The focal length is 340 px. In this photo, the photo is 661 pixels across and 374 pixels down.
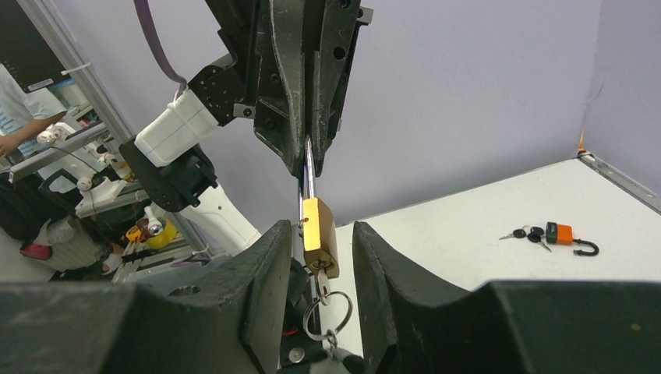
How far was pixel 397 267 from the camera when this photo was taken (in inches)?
3.60

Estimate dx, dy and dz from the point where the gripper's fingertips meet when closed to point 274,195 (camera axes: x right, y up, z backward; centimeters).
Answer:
(-13.3, -0.6, -71.6)

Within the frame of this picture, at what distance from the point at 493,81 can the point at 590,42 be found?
0.713ft

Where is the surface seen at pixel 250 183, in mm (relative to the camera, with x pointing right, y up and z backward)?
(-191, 7, -837)

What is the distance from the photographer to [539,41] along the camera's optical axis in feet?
2.351

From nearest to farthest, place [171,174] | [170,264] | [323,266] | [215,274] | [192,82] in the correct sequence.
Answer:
1. [215,274]
2. [323,266]
3. [192,82]
4. [171,174]
5. [170,264]

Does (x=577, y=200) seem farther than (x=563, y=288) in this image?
Yes

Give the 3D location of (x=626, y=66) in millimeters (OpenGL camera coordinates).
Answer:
(608, 245, -682)

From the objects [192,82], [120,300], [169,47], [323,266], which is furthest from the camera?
[169,47]

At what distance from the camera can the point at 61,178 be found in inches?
65.60

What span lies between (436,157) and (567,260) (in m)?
0.356

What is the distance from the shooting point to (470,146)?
2.769 ft

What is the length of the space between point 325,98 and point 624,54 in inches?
31.57

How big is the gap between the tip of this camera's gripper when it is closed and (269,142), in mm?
95

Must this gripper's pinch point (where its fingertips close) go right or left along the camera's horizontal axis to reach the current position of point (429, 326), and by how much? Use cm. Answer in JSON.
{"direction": "right", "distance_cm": 1.7}

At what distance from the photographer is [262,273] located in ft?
0.283

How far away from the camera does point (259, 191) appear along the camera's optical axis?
85.2 cm

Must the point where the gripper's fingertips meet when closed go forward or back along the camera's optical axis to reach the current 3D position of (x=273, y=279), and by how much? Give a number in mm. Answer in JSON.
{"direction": "back", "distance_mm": 55}

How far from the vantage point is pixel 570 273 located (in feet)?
2.000

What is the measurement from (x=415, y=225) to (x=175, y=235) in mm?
706

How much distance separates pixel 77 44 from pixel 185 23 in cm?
20.4

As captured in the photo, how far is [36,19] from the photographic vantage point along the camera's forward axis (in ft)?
1.871

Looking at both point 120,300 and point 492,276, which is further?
point 492,276

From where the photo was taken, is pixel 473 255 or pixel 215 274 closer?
pixel 215 274

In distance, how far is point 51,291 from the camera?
33 mm

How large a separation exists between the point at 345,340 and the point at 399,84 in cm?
53.5

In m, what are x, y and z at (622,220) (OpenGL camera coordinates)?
(0.588, -0.069, -0.668)
